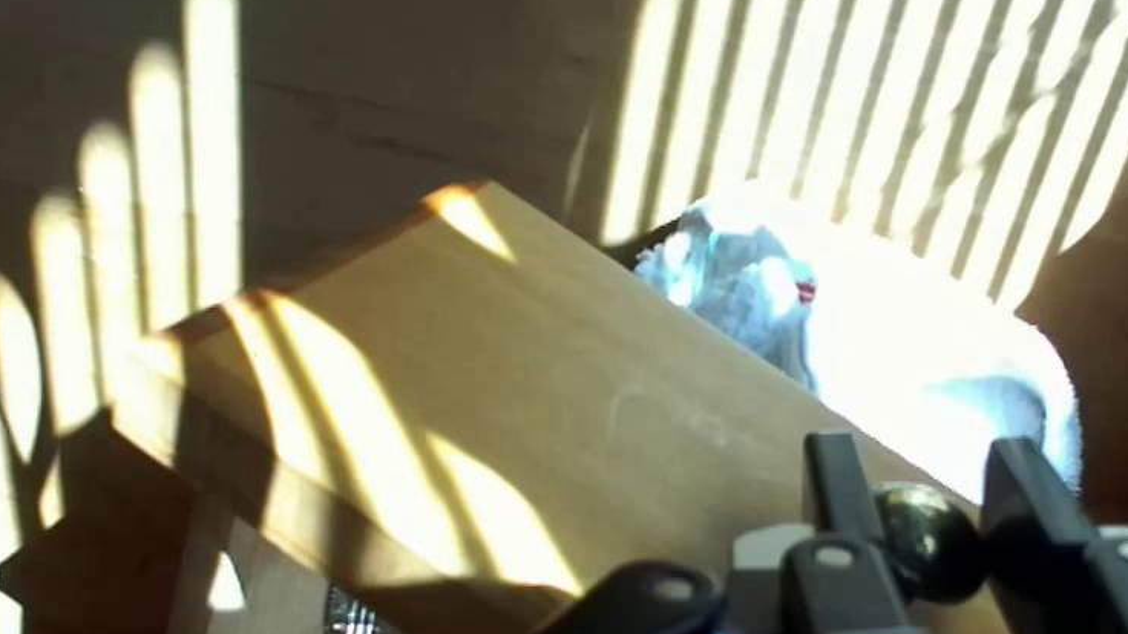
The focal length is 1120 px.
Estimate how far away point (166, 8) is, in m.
0.291
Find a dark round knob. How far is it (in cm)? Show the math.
Location: (935, 550)
Edges: (920, 483), (946, 602)
Apparent size = sqrt((946 - 920)^2 + (602 - 483)^2) = 122 px
True size: about 1.8 cm
Depth = focal length * true size / apparent size = 1120 * 1.8 / 122 = 16.5 cm
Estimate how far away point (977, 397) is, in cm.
33.2
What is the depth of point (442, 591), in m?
0.150
